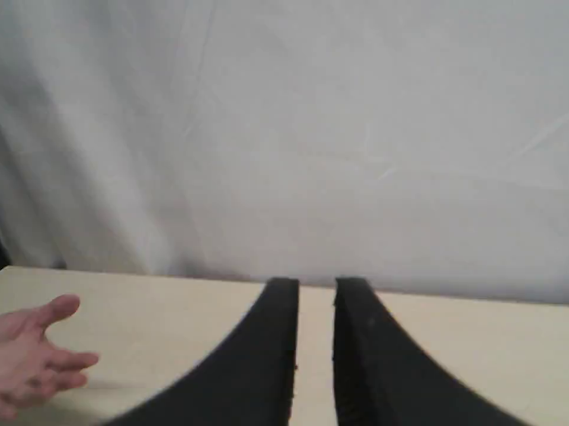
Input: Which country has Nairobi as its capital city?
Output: Nairobi is the capital of Kenya.
Input: Tell which is farther away: pixel (x=117, y=190) or pixel (x=547, y=281).
Output: pixel (x=117, y=190)
Input: Distance of pixel (x=568, y=31) from the lens? Answer in inches. No need to be exact.
Output: 20
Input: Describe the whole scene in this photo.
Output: A light, bare tabletop stretches across the lower part of the view, with a pale sheet-like backdrop behind it. A person's open hand reaches in from the left, and two dark gripper fingers point into the scene from the bottom.
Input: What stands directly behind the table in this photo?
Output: A pale, sheet-like backdrop stands directly behind the table.
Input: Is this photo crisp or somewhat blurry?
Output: It is somewhat blurry, with soft edges and little fine detail.
